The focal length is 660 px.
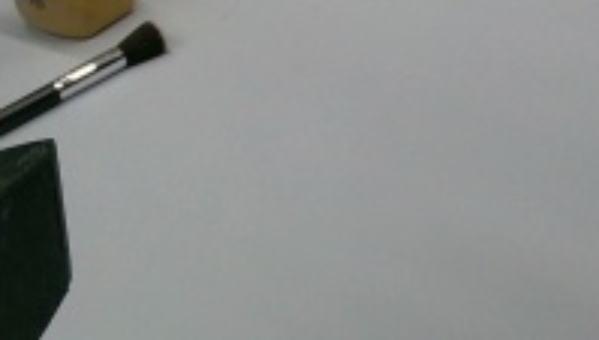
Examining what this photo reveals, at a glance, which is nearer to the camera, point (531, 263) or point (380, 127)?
point (531, 263)

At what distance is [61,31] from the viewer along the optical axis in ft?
1.394

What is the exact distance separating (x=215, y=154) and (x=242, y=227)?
2.12 inches

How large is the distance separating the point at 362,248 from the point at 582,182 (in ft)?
0.337

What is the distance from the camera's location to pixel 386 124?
0.330 m

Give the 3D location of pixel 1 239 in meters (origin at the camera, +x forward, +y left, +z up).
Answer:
(0.074, 0.033, -0.008)

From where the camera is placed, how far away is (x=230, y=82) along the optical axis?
1.227 feet

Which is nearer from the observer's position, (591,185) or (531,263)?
(531,263)

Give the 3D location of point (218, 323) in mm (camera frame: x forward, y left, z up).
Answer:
(251, 30, -57)

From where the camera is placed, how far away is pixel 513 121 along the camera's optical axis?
1.054 ft

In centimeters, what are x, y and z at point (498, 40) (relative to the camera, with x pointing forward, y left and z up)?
(37.9, -11.7, 7.6)

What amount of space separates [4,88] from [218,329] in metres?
0.235

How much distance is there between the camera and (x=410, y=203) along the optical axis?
0.944ft

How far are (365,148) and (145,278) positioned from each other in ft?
0.391

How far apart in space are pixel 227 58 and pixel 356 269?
0.182m

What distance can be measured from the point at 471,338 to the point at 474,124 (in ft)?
0.405

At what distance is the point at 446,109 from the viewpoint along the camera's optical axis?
0.335 metres

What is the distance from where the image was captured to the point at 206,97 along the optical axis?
1.200ft

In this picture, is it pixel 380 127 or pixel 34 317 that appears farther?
pixel 380 127

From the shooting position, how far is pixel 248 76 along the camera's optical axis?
0.377 m

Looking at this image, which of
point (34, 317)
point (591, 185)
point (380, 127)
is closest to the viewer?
point (34, 317)

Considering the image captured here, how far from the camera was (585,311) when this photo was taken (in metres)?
0.238

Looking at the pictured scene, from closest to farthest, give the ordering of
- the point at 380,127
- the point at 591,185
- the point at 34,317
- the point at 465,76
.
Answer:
the point at 34,317, the point at 591,185, the point at 380,127, the point at 465,76
